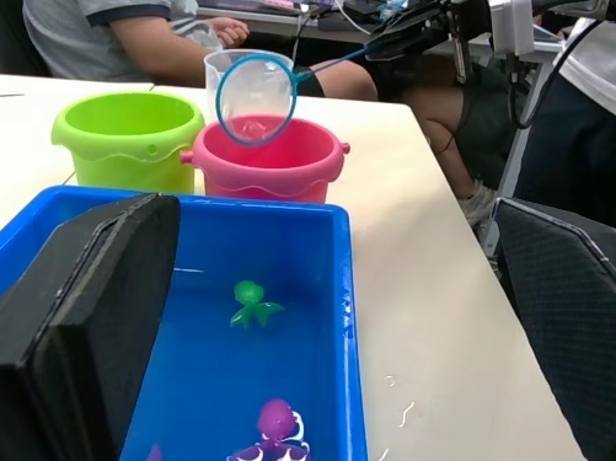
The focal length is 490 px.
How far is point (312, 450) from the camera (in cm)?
23.2
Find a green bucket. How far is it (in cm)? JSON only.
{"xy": [124, 138], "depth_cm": 35.7}
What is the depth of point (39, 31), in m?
0.92
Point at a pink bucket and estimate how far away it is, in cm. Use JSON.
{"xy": [294, 169], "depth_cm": 33.6}
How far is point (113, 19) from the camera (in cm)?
87.1
